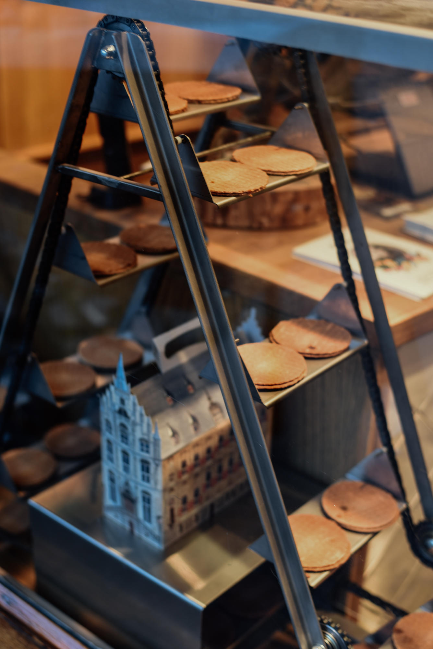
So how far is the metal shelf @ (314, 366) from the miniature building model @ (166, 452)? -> roughly 20.6 centimeters
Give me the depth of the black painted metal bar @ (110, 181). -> About 105.4 centimeters from the camera.
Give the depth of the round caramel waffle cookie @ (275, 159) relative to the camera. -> About 109.5 centimeters.
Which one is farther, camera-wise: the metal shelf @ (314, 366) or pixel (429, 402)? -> My answer is pixel (429, 402).
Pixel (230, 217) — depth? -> Around 150.0 centimeters.
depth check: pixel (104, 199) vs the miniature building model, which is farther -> Pixel (104, 199), it's more distant.
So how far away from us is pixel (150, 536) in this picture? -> Around 121.9 centimeters.
